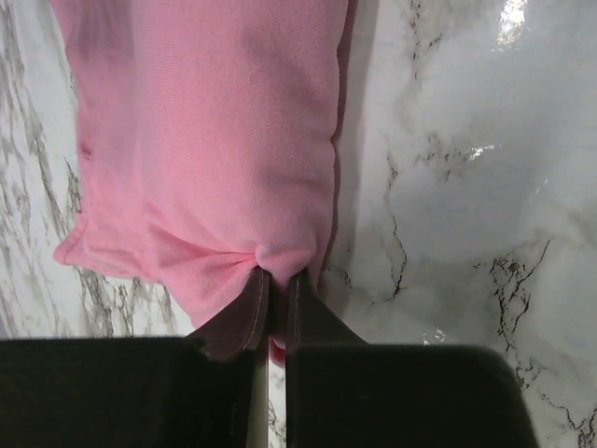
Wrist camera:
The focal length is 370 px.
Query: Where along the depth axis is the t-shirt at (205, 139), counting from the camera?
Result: approx. 0.121m
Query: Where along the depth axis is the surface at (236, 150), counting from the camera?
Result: approx. 0.119m
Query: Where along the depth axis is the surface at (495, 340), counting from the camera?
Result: approx. 0.123m
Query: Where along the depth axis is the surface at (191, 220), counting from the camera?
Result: approx. 0.138m
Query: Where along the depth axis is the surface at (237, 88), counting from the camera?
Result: approx. 0.113m
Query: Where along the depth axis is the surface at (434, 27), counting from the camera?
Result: approx. 0.111m
